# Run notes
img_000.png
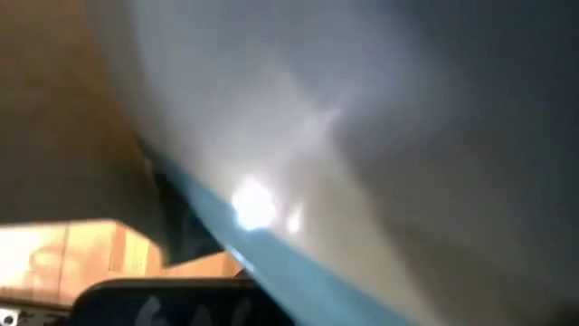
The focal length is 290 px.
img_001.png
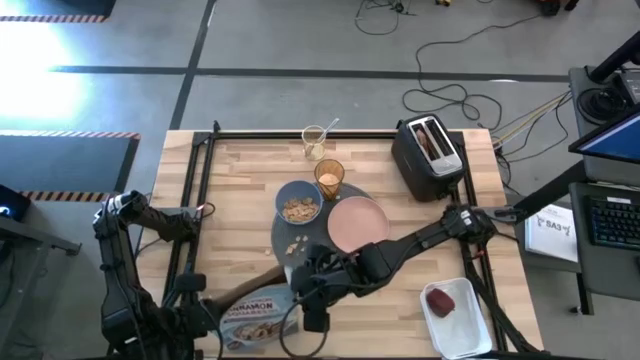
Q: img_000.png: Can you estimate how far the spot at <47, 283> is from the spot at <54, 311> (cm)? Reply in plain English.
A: Straight line: 3.2 cm.
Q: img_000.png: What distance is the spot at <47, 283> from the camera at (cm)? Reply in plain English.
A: That's 33.6 cm.
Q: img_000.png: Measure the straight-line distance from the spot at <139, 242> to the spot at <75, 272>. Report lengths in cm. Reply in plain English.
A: About 8.5 cm, straight-line.
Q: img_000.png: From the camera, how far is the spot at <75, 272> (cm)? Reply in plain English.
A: 33.5 cm or so.
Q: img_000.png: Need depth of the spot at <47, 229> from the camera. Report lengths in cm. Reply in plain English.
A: The spot at <47, 229> sits about 33.9 cm away.
